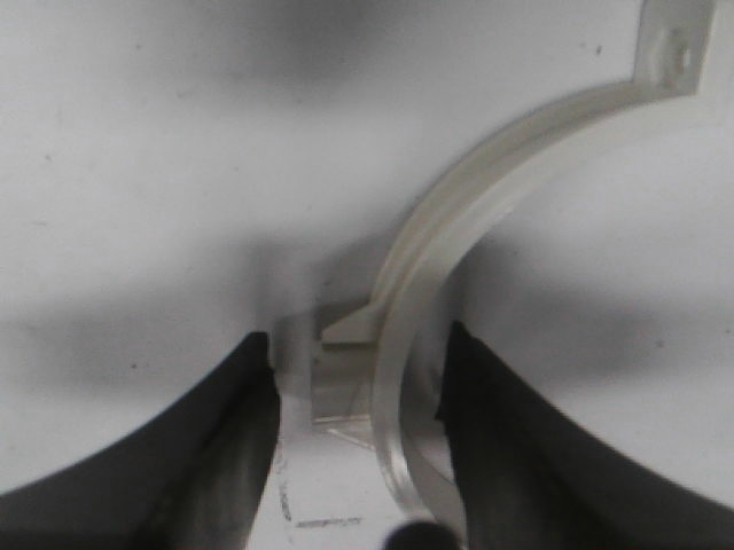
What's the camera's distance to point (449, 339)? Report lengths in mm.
122 millimetres
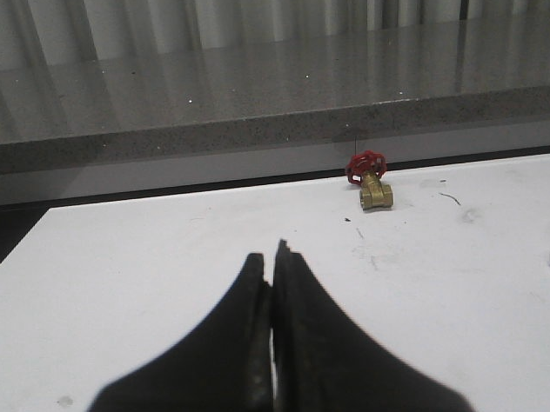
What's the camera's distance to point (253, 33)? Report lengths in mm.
1120 millimetres
